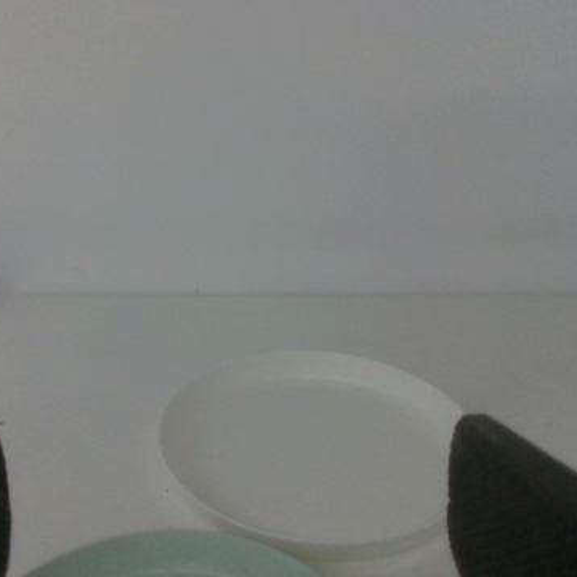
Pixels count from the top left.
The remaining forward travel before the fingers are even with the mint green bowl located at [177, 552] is 19.8 centimeters.
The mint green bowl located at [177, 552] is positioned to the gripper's left.
